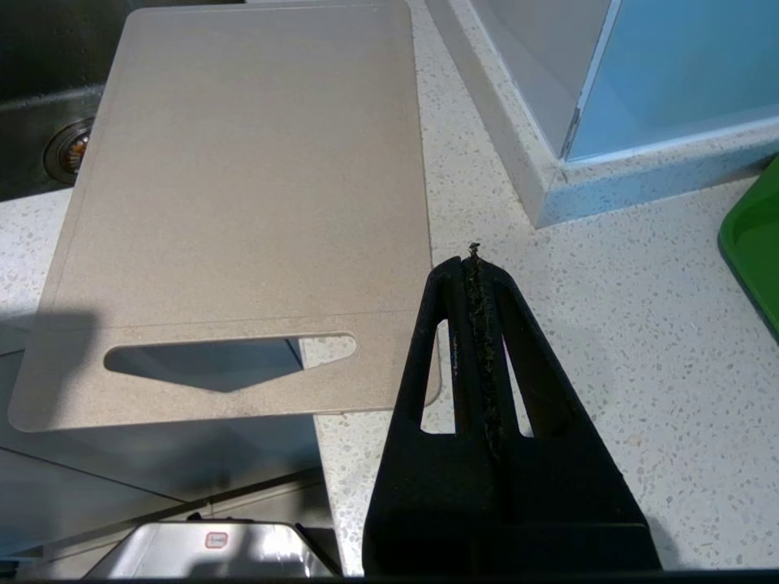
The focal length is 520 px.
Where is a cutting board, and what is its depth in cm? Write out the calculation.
Position in the image: (247, 202)
Opposite edges: (64, 221), (425, 199)
Span in pixels = √((425 − 64)² + (221 − 199)²) = 362 px
Real span ≈ 24.1 cm
Depth = focal length × real span ÷ span in pixels = 520 × 24.1 ÷ 362 = 34.6 cm
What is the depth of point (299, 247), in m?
0.33
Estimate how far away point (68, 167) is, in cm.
65.5
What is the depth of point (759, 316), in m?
0.32
